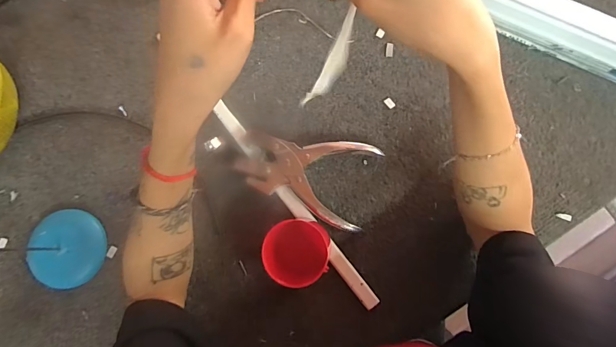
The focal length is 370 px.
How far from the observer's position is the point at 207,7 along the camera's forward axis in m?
0.206

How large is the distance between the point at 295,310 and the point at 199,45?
295 mm

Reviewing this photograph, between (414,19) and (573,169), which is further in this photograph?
(573,169)

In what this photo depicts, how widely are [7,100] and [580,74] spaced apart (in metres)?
0.648

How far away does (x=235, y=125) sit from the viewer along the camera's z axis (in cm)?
43.6

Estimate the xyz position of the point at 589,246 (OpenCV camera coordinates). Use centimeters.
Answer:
(106.5, 27.8, 139.9)

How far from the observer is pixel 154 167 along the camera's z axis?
0.843 ft

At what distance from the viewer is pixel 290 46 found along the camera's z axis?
464mm

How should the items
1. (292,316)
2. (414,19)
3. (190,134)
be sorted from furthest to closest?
(292,316)
(190,134)
(414,19)

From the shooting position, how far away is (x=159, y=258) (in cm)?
31.9

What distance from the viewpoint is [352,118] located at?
0.439 metres

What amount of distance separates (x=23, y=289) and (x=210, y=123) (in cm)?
27.6

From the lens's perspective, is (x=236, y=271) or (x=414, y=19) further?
(x=236, y=271)

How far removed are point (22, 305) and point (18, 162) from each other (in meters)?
0.163

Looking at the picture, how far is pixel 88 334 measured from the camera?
401 mm

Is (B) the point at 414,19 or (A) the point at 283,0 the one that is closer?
(B) the point at 414,19

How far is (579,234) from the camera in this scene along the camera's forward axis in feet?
4.618

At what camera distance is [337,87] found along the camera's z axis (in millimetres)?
443

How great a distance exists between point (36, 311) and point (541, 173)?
58.1 cm

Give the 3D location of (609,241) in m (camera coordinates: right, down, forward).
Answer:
(1.131, 0.254, 1.390)

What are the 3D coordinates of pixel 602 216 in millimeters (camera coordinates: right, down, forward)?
(1140, 168, 1436)

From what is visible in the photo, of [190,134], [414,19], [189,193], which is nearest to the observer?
[414,19]

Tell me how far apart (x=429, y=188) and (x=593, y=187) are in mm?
183
